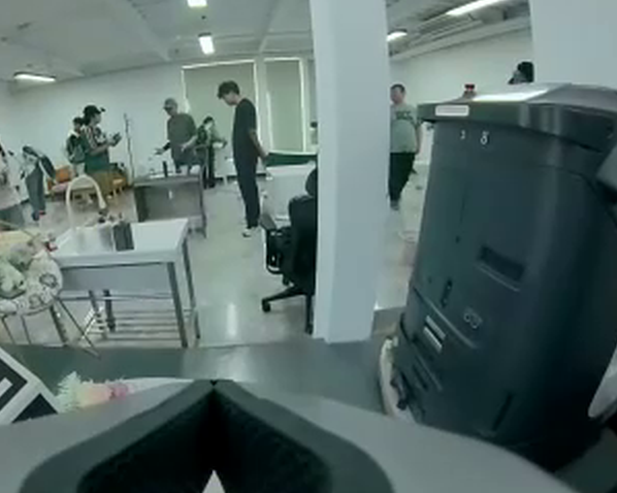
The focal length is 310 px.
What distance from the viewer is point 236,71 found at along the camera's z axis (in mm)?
4718

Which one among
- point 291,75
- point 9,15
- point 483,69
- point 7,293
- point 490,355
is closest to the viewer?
point 490,355

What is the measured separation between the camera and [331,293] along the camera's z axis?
136.0cm

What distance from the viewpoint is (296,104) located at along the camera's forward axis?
17.464ft

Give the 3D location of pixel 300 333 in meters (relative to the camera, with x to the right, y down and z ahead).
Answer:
(-0.040, 0.553, 2.002)

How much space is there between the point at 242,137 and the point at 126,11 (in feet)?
6.943

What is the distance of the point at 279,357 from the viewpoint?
1.403 meters

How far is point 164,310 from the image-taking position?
1.845 m

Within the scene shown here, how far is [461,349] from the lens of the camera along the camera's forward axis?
2.639 ft

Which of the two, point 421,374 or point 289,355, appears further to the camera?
point 289,355

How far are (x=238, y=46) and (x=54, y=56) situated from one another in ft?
10.081

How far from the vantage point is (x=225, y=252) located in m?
3.107

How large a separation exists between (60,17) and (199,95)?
8.354 ft

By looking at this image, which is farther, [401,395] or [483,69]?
[483,69]

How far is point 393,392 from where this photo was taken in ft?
3.618

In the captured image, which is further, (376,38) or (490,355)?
(376,38)

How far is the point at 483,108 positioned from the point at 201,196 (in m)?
3.268

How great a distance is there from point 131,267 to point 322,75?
3.632 feet

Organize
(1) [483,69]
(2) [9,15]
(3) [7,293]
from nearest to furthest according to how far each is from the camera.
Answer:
(3) [7,293] → (2) [9,15] → (1) [483,69]

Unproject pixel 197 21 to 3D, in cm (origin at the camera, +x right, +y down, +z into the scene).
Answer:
(-145.1, -334.6, 374.1)

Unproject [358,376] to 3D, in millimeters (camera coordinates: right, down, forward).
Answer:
(223, 542, 1316)

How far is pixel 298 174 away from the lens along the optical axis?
13.539 feet

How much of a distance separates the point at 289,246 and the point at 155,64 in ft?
13.993
